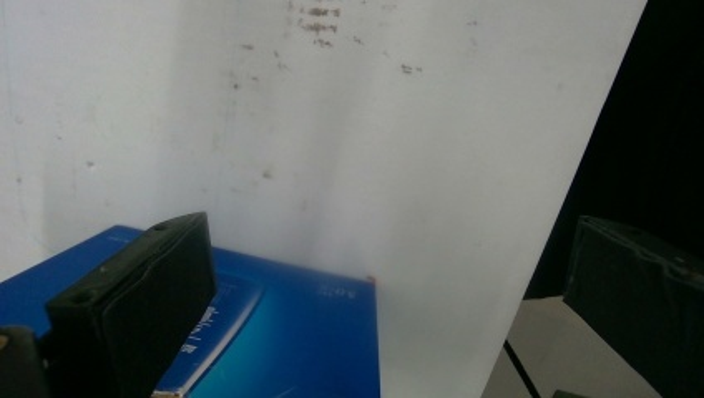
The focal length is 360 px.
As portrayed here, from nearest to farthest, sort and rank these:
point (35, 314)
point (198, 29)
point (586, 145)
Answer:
point (35, 314), point (198, 29), point (586, 145)

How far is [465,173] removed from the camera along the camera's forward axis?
12.09 inches

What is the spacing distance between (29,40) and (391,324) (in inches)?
15.43

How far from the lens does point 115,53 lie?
0.29m

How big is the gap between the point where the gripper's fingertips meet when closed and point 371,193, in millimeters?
201

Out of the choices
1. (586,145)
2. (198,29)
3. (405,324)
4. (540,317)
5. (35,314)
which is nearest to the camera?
(35,314)

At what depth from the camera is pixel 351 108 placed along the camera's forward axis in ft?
0.96

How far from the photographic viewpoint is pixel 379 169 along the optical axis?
30.8 centimetres

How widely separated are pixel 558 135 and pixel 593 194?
8.3 centimetres

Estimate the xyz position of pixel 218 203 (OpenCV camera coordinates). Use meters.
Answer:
(-0.119, 0.003, 0.320)

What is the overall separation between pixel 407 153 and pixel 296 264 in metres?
0.14

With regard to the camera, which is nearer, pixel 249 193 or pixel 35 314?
pixel 35 314

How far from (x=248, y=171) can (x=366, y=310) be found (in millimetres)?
154

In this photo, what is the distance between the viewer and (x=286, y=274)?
315 mm

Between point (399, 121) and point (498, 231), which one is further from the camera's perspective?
point (498, 231)

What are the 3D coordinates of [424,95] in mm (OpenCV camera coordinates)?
(58, -84, 289)

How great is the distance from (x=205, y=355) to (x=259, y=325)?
43 mm

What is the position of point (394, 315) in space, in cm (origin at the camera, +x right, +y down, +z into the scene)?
(4.1, 11.3, 35.0)

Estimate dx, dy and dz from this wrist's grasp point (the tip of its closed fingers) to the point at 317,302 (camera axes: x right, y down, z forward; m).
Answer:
(-0.037, 0.075, 0.173)

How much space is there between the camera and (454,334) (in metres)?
0.35

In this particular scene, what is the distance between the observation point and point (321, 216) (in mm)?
321

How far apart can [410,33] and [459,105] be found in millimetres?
67

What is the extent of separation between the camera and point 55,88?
29.6 cm

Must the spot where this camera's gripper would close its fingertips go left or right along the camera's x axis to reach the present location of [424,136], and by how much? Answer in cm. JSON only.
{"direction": "right", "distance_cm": 5.0}

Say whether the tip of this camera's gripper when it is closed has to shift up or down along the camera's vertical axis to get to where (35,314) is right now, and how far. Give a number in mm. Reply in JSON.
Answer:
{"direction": "down", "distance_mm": 60}

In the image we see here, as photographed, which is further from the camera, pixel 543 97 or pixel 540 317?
pixel 540 317

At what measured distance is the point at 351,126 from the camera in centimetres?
29.8
